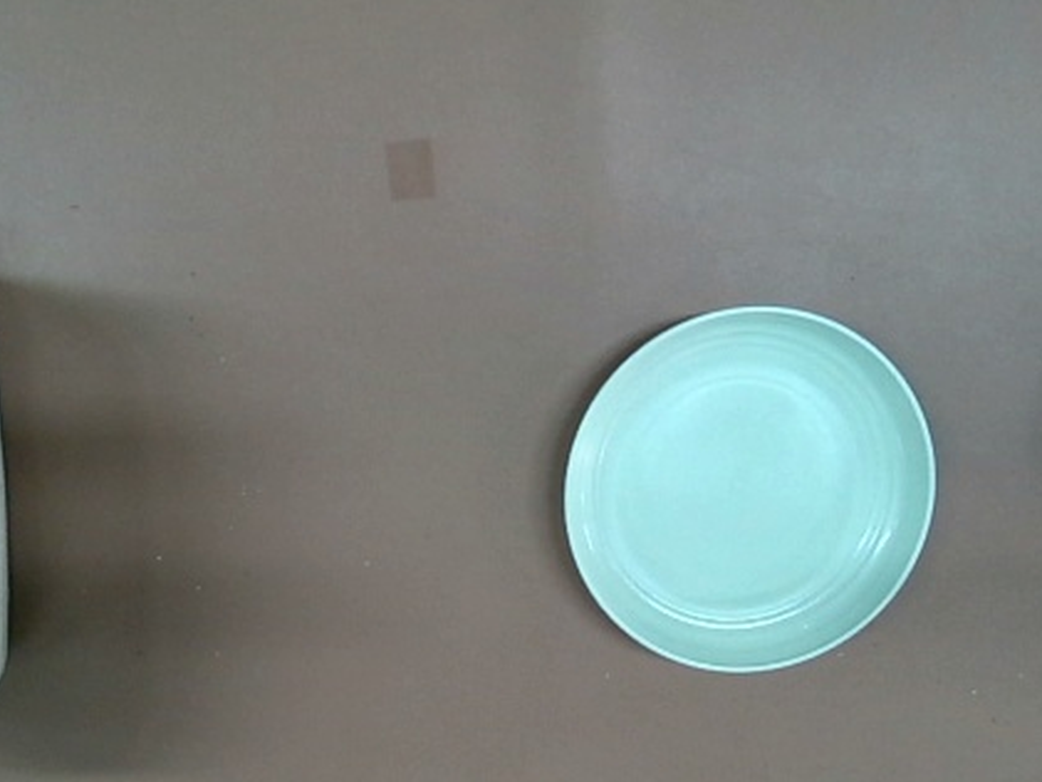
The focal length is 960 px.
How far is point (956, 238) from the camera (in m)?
0.510
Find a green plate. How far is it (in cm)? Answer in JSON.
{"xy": [748, 476], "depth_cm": 52.3}
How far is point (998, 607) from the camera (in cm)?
54.7
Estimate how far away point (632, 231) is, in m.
0.506
